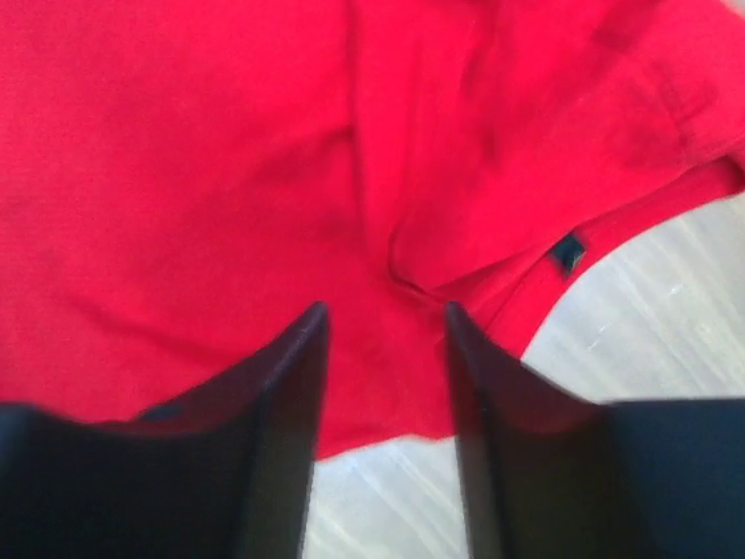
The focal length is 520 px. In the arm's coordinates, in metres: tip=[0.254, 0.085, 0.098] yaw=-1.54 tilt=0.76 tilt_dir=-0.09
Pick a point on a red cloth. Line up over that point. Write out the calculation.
Red cloth: at (244, 122)
Going straight down, the gripper lands at: (370, 266)
Gap right in the picture: about -0.052 m
Gap up in the picture: about 0.062 m
Picture right, in the arm's axes = (cos(yaw), sin(yaw)) = (cos(-1.54), sin(-1.54)) = (0.031, -1.000)
Picture up, in the arm's axes = (-sin(yaw), cos(yaw)) = (1.000, 0.031)
Move = gap right * picture right + gap up * picture up = -0.052 * (0.031, -1.000) + 0.062 * (1.000, 0.031) = (0.060, 0.054) m
Goal = tip + move = (0.254, 0.085) + (0.060, 0.054) = (0.314, 0.139) m
Distance to move = sqrt(0.060^2 + 0.054^2) = 0.081 m
Lined up before the move (within 0.02 m)? 0.081 >= 0.02, so no
